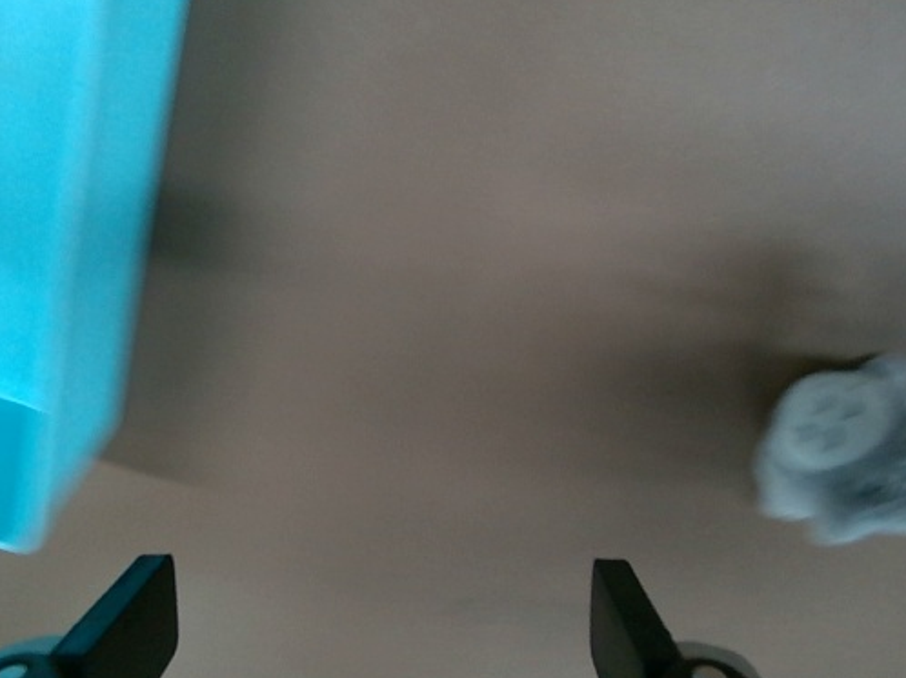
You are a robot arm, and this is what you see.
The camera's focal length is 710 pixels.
To close the horizontal gap between the plush toy and the gripper by moving only the gripper, should it be shifted right or left?
Answer:
right
Which way should the camera pan to push the plush toy out of the frame as quickly as possible: right or left?
Answer:
left
